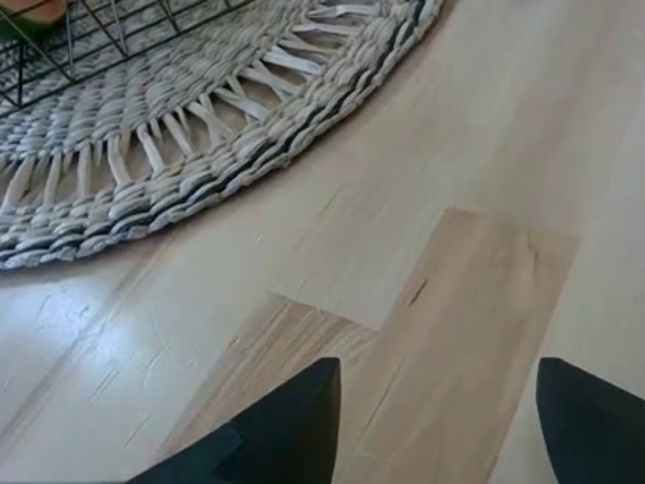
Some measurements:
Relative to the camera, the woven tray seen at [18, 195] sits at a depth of 0.20 m.
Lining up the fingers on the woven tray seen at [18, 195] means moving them 0.16 m to the left and 0.02 m up.
